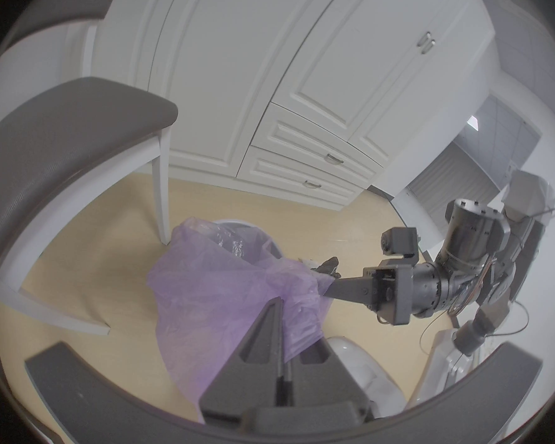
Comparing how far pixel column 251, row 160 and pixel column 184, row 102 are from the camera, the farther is pixel column 251, row 160.
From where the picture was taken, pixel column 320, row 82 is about 43.4 cm away.
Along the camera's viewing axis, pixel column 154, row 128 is 17.4 cm out.
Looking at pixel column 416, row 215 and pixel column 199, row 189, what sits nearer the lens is pixel column 199, row 189.
